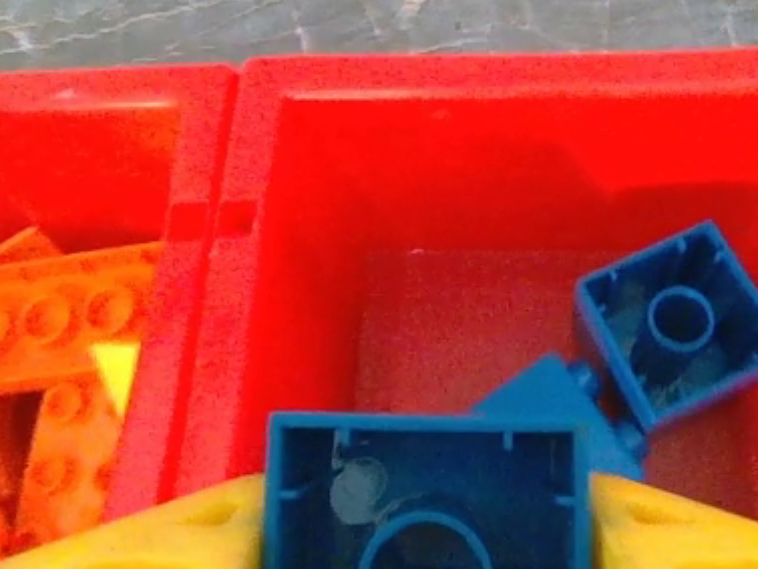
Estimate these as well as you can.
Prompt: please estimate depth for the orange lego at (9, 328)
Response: 19 cm

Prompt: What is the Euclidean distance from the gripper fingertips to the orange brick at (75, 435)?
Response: 12 cm

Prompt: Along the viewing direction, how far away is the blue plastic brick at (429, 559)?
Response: 8 cm

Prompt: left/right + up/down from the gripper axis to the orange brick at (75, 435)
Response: left 8 cm / down 5 cm

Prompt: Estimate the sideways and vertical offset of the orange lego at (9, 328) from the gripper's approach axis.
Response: left 10 cm / down 4 cm

